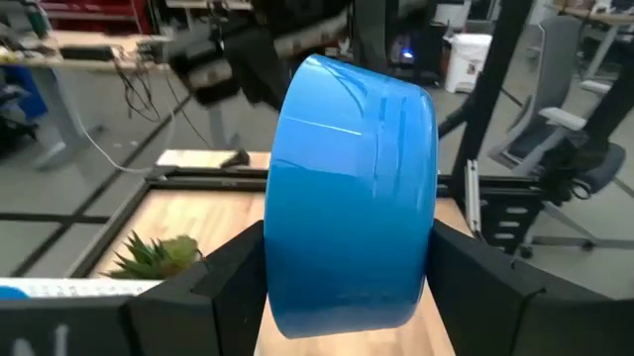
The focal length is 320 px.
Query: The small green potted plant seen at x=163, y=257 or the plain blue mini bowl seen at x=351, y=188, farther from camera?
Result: the small green potted plant
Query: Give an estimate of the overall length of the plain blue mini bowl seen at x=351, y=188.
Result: around 9 centimetres
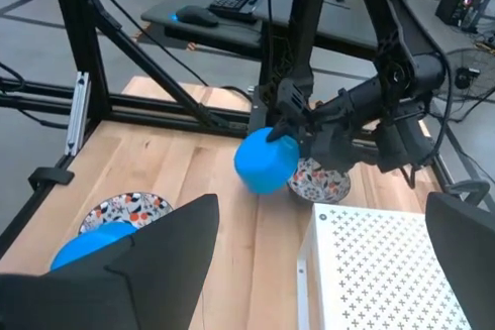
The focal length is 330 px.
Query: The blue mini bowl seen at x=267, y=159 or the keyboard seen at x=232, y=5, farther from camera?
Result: the keyboard
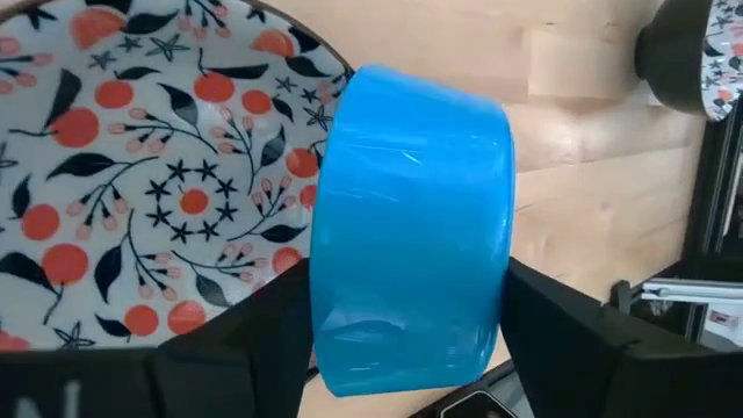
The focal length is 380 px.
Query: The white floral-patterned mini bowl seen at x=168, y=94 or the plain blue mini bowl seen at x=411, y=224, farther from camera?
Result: the white floral-patterned mini bowl
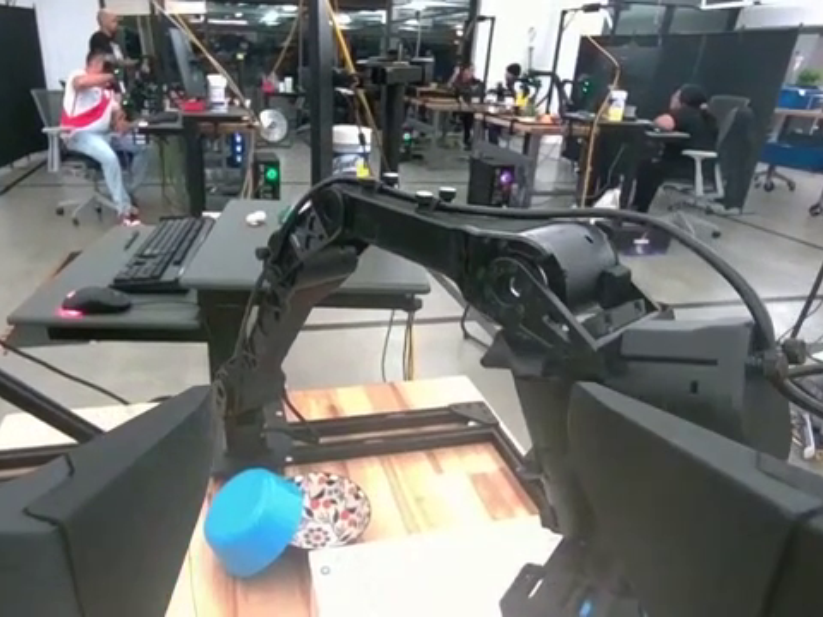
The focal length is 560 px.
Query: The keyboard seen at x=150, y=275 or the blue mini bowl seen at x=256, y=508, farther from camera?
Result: the keyboard
